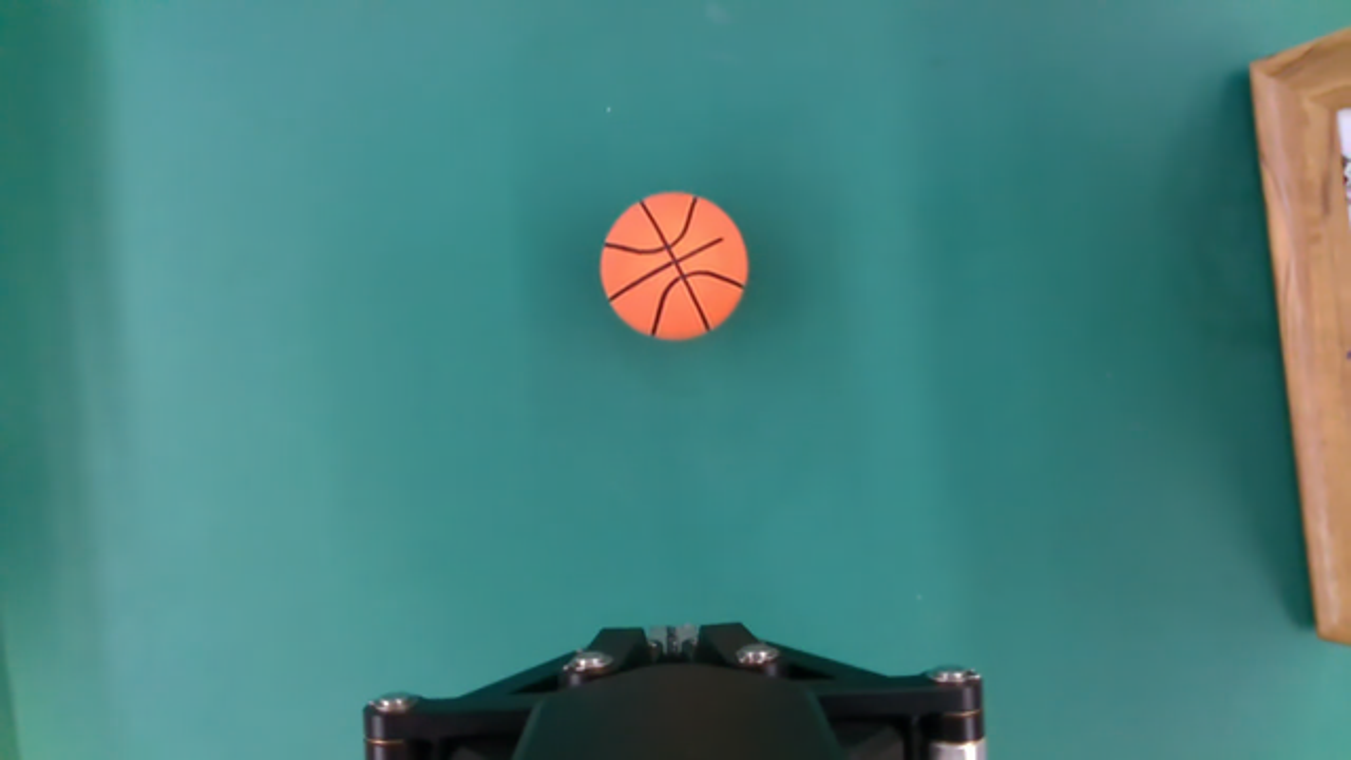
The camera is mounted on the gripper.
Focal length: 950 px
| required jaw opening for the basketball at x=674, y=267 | 0.060 m. |
